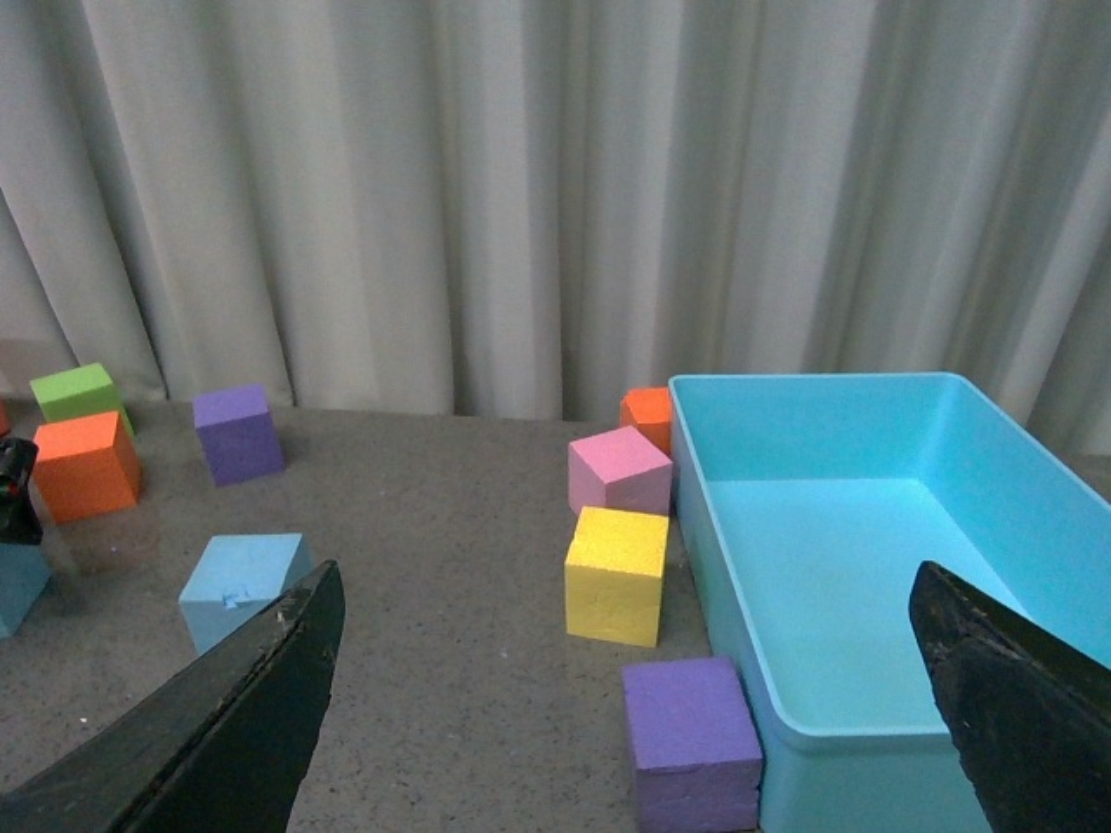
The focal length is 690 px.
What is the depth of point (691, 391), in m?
0.555
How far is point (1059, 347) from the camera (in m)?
0.641
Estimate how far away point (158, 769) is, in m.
0.062
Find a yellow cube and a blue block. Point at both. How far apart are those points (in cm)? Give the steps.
Yellow cube: at (615, 556), depth: about 42.3 cm
Blue block: at (245, 571), depth: about 41.7 cm
Gap across the image: about 22.5 cm
Depth gap = 42.3 - 41.7 = 0.6 cm
Total distance = sqrt(gap across the image^2 + depth gap^2) = sqrt(22.5^2 + 0.6^2) = 22.5 cm
